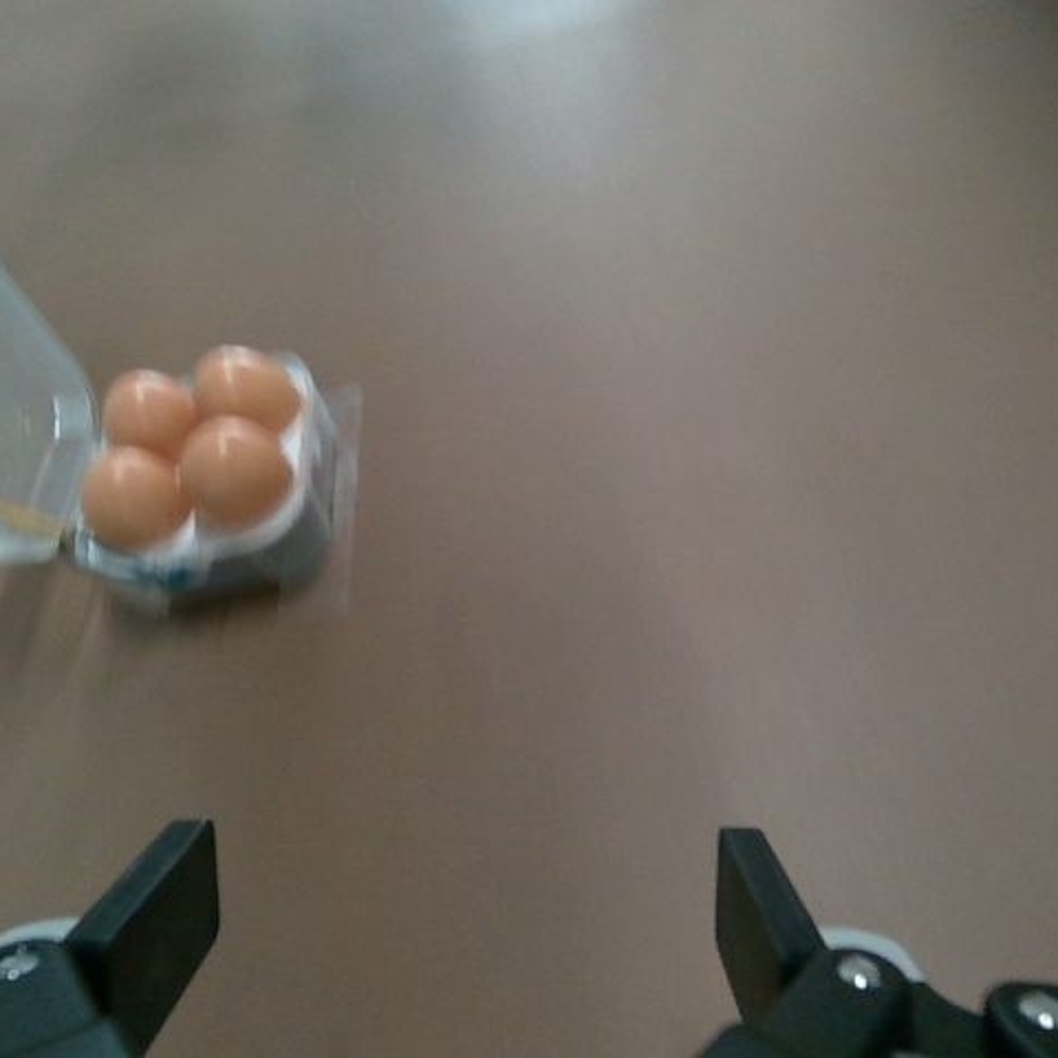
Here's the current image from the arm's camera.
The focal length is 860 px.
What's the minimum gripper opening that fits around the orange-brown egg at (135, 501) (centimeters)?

4 centimetres

